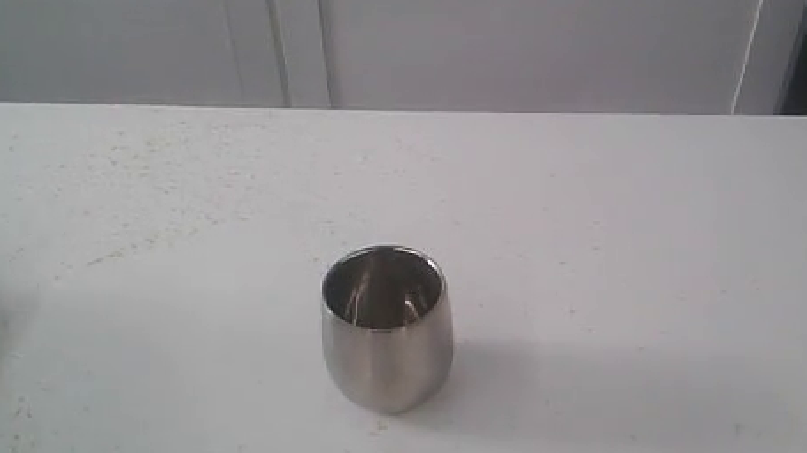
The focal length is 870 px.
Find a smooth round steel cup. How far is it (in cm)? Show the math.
Location: (388, 367)
Edge pixels: (387, 246), (387, 413)
Apparent size = 413 - 246 = 167 px
Actual size ≈ 9.4 cm
Depth = focal length * actual size / apparent size = 870 * 9.4 / 167 = 49.0 cm
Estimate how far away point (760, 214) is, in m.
0.612
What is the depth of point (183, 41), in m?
1.127
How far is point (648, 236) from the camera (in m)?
0.602
